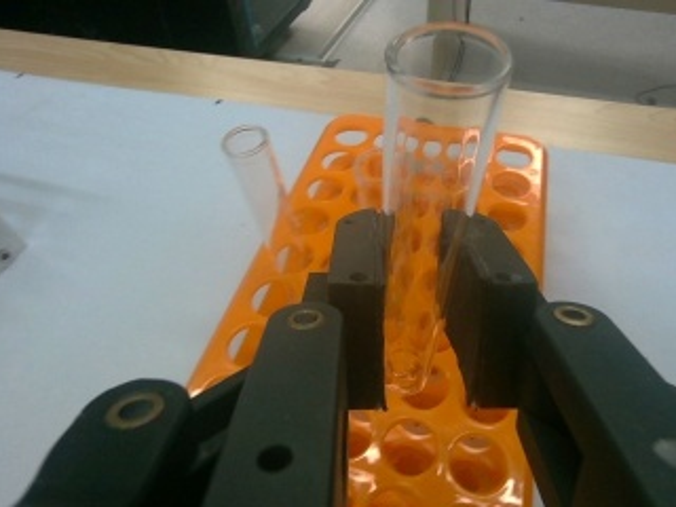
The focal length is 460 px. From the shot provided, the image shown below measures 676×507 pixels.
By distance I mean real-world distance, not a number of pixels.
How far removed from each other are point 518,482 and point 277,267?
0.124 metres

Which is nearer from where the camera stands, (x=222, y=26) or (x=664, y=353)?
(x=664, y=353)

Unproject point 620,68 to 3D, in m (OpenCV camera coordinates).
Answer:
(0.987, -0.648, 1.513)

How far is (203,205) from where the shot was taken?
0.305 metres

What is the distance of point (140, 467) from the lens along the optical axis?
5.0 centimetres

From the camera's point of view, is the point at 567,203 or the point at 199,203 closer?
the point at 567,203

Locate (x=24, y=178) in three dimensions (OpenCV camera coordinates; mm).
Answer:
(-218, -53, 340)

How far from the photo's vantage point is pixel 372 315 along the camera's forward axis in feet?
0.255

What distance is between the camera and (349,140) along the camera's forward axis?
10.87 inches

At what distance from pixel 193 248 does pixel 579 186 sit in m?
0.247

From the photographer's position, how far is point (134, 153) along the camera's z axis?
34.8 cm

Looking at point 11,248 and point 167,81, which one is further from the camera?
point 167,81

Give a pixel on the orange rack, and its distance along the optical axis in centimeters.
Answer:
(508, 184), 22.7 centimeters

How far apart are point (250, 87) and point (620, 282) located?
34.2 cm

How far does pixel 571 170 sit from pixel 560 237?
0.208ft

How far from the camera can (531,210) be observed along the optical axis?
0.209m

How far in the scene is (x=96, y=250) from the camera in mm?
290

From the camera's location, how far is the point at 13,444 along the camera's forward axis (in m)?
0.218

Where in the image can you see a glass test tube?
(438, 159)
